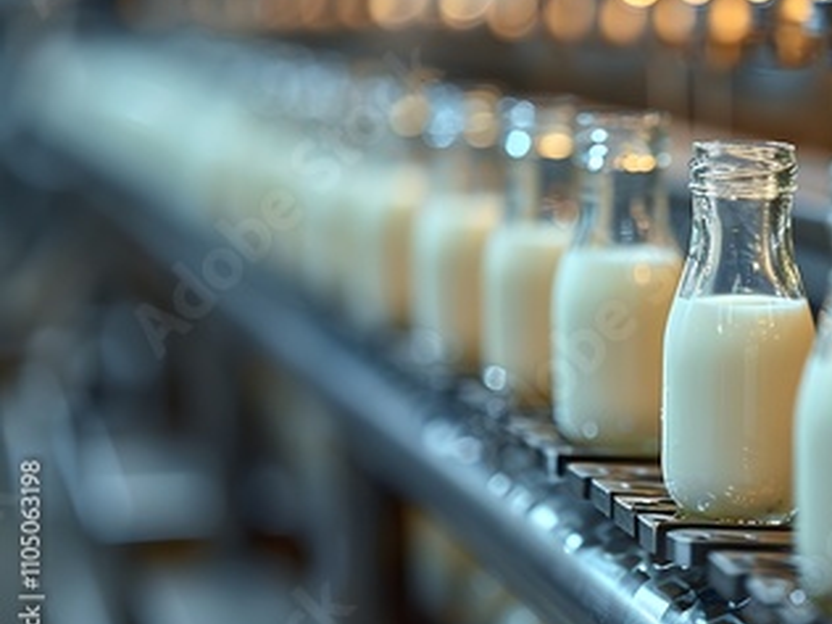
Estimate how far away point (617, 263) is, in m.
1.385
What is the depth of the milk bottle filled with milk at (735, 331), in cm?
122.9
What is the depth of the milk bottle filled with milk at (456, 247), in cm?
171.3
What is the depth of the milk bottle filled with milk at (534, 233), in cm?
154.5
